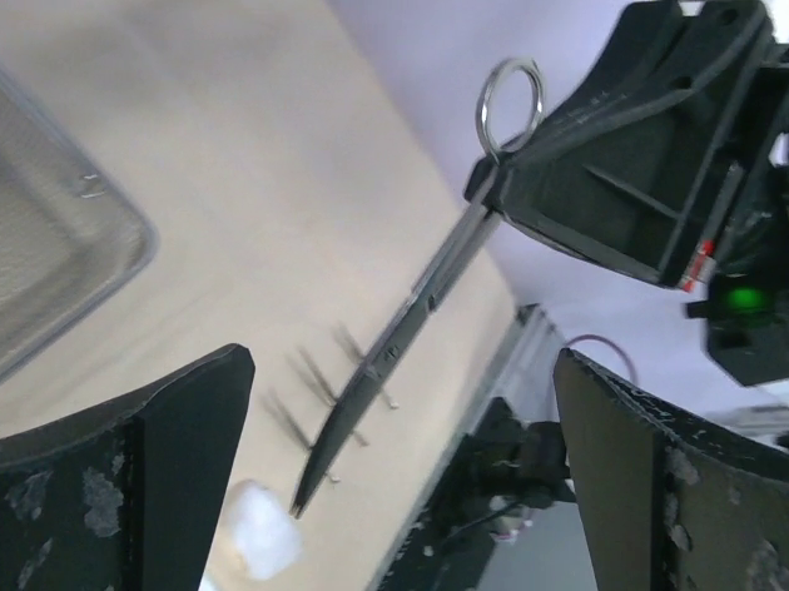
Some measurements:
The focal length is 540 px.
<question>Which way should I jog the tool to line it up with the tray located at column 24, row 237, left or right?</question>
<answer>left</answer>
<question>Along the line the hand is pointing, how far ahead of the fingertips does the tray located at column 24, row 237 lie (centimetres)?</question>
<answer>19.8</answer>
